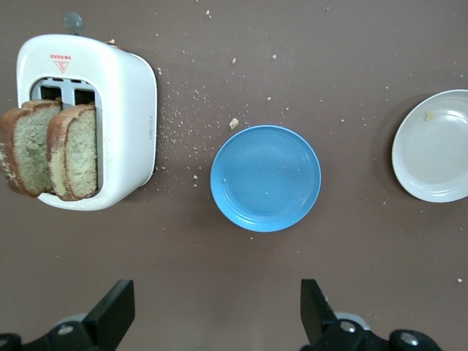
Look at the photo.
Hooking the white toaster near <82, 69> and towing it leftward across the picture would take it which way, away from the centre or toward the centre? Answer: Away from the centre.
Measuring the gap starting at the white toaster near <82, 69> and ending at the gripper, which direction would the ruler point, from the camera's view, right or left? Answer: Right.
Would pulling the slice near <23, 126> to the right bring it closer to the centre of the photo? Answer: Yes.
